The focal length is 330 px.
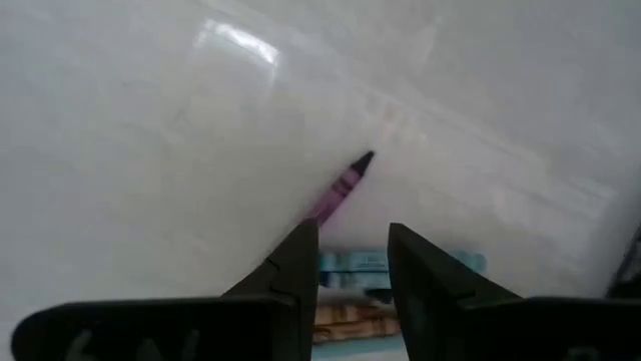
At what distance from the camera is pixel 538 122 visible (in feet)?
0.54

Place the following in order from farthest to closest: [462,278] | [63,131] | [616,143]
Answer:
[616,143] → [63,131] → [462,278]

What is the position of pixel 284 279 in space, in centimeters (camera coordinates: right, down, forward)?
(-0.8, 2.0, 6.5)

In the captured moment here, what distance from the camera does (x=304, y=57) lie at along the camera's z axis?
5.88 inches

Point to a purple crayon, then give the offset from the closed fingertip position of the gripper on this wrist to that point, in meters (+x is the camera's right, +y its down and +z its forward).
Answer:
(346,183), offset (-0.001, -0.018, 0.044)

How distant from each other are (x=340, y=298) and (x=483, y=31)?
14.8cm

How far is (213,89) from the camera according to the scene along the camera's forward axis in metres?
0.15

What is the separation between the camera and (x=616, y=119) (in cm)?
16.6

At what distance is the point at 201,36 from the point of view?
5.68 inches

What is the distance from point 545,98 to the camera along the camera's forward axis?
162 millimetres

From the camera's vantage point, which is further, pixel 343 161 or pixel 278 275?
pixel 343 161

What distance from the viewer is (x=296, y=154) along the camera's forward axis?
0.15 metres

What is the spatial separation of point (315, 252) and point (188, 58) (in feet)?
0.37

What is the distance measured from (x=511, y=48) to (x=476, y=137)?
0.05 meters

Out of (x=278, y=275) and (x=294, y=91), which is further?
(x=294, y=91)

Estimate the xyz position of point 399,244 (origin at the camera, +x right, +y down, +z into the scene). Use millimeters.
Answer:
(20, 17, 86)

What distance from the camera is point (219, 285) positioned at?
0.16m

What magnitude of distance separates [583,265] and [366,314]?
0.413ft
